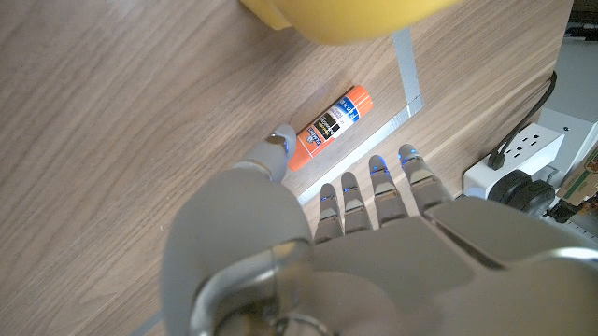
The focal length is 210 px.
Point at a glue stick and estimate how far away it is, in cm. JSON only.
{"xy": [349, 108], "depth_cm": 20.5}
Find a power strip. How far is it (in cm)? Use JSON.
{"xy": [534, 146], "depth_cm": 34.3}
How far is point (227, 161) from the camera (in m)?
0.220
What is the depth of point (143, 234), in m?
0.235
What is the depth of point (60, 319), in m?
0.265
